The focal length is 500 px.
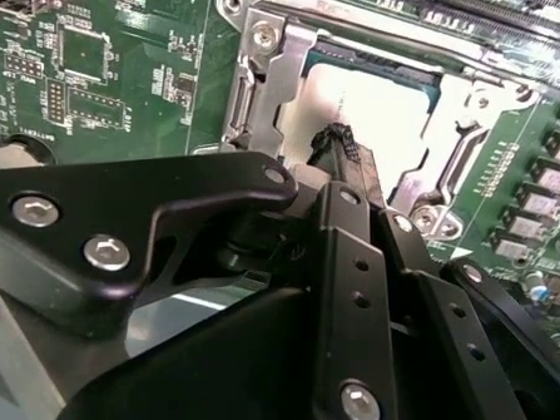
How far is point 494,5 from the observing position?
5.40 inches

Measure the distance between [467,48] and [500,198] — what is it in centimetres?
5.8

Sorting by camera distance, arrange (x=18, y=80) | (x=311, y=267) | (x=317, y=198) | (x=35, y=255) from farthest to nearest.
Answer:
1. (x=18, y=80)
2. (x=317, y=198)
3. (x=311, y=267)
4. (x=35, y=255)

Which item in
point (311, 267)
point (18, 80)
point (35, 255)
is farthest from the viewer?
point (18, 80)

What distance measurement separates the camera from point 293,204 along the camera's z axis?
0.118 metres

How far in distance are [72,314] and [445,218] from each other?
0.469 feet

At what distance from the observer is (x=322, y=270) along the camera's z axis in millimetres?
90

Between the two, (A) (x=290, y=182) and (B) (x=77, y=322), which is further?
(A) (x=290, y=182)

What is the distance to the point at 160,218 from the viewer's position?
0.292 feet

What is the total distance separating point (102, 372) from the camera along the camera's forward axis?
2.82 inches

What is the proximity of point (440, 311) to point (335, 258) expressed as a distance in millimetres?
22

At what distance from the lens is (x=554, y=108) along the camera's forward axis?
0.154 metres

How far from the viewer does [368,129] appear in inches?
6.28

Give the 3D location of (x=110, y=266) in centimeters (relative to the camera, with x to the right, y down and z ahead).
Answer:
(-2.5, 0.8, 7.4)

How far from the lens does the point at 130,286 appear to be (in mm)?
73

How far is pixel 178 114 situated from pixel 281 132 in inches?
1.50

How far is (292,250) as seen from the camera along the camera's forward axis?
11.5 centimetres

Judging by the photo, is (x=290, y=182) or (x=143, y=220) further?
(x=290, y=182)

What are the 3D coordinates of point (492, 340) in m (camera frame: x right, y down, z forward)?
(0.047, 0.029, 0.107)

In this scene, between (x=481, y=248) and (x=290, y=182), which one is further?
(x=481, y=248)

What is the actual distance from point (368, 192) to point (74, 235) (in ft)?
0.265

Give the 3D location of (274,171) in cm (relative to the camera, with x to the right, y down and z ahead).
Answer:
(-0.1, -0.9, 11.8)

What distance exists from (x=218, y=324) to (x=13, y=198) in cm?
3.6
